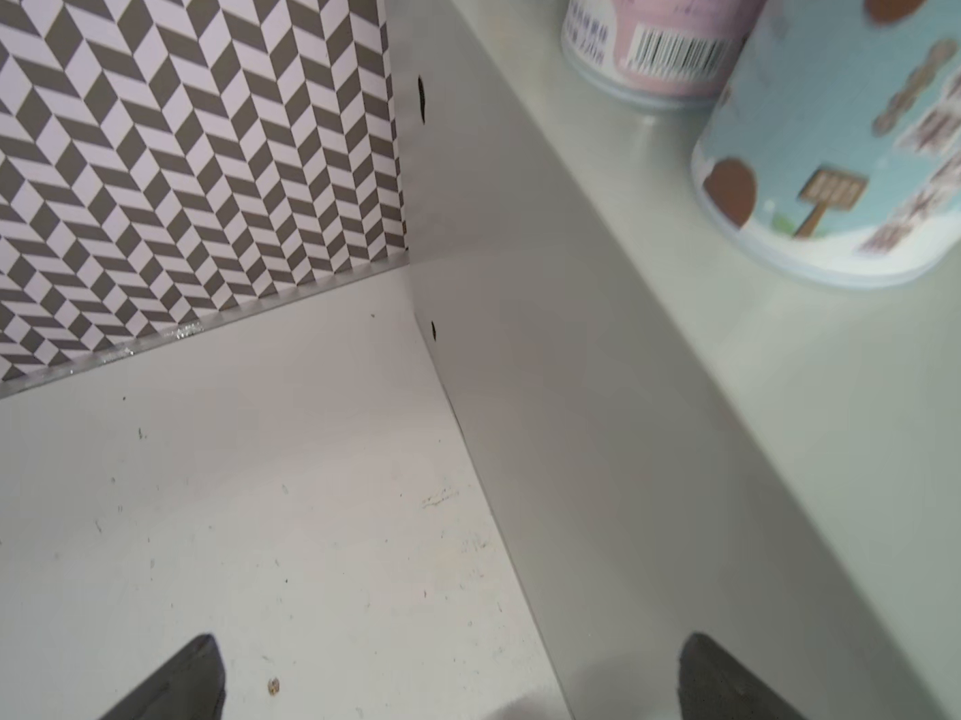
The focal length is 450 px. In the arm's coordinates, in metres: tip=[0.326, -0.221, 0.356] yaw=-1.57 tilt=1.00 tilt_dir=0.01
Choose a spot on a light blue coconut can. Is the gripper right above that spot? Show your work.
Light blue coconut can: at (869, 129)
Spot straight below the gripper: (442, 682)
Gap right in the picture: about 0.090 m
Gap up in the picture: about 0.088 m
Picture right, in the arm's axes = (cos(yaw), sin(yaw)) = (cos(-1.57), sin(-1.57)) = (0.001, -1.000)
Picture up, in the arm's axes = (-sin(yaw), cos(yaw)) = (1.000, 0.001)
Move = gap right * picture right + gap up * picture up = 0.090 * (0.001, -1.000) + 0.088 * (1.000, 0.001) = (0.088, -0.090) m
Target = tip + move = (0.326, -0.221) + (0.088, -0.090) = (0.414, -0.311) m
Distance to move = sqrt(0.088^2 + (-0.090)^2) = 0.126 m
Lined up (within 0.02 m)? 0.126 >= 0.02, so no
